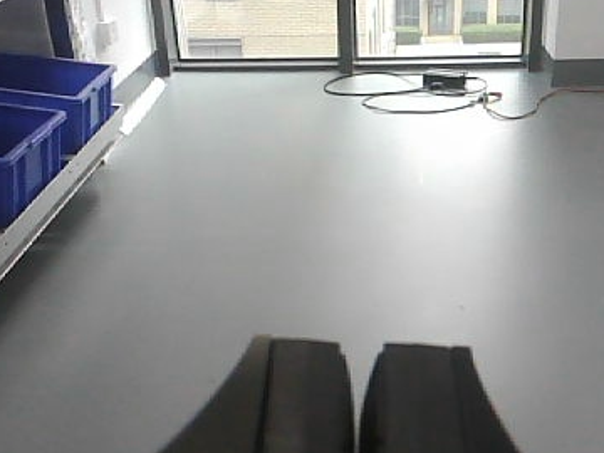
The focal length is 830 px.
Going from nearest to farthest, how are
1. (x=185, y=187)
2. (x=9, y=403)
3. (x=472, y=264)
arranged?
(x=9, y=403) < (x=472, y=264) < (x=185, y=187)

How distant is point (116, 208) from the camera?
239.9 cm

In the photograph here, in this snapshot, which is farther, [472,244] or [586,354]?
[472,244]

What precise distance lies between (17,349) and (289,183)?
0.974 meters

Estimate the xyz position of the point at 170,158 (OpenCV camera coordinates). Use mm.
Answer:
(-429, -223, 2724)

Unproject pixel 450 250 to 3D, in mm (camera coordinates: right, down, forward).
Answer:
(374, 61, 2072)

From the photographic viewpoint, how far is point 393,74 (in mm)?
3390

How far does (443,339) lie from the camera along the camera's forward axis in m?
1.737

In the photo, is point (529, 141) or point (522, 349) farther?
point (529, 141)

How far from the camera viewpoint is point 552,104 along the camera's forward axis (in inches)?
117.54

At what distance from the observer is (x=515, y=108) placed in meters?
2.969

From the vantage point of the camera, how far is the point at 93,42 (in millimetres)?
2678

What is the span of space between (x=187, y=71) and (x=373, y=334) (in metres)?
2.161

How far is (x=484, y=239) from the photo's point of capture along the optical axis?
211.7 centimetres

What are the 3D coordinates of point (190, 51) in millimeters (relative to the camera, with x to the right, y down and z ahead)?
(-484, -765, 3624)

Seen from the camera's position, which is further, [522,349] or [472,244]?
[472,244]

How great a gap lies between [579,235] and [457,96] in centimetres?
112.6

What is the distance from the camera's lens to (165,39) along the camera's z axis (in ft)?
11.326

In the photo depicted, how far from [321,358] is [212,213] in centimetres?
223.8

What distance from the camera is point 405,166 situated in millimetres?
2562

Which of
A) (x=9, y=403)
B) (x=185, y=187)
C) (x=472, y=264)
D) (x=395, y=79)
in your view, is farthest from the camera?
(x=395, y=79)

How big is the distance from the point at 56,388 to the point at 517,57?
2452 mm

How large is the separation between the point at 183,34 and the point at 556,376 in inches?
98.50
